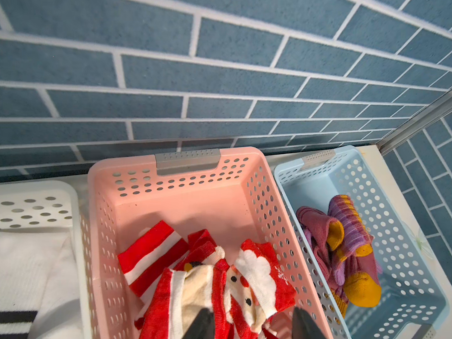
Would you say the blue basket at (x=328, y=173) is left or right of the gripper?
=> right
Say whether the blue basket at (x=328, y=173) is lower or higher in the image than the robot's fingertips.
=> higher
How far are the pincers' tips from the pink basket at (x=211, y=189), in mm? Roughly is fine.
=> 261 mm
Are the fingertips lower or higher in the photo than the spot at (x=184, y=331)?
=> higher
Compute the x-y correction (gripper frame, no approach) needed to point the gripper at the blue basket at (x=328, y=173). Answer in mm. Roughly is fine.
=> right 165 mm / down 92 mm
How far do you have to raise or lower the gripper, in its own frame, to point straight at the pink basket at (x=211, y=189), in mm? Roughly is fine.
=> down 65 mm
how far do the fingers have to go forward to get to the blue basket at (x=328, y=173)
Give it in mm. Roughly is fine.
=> 367 mm
